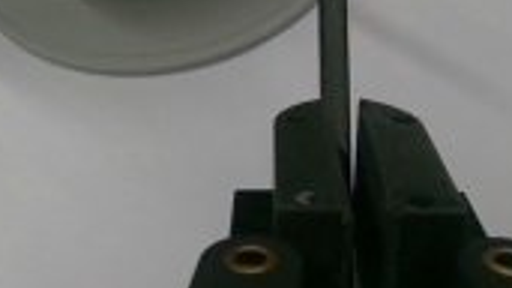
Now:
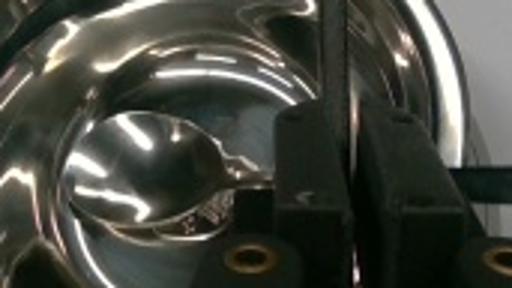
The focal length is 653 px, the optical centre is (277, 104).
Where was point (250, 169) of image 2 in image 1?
out of view
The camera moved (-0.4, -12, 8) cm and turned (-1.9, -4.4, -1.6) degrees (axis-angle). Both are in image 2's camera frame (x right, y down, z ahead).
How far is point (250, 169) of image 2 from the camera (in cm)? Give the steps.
Match in image 1: out of view, so can't triangulate
Estimated depth ≈ 18.1 cm
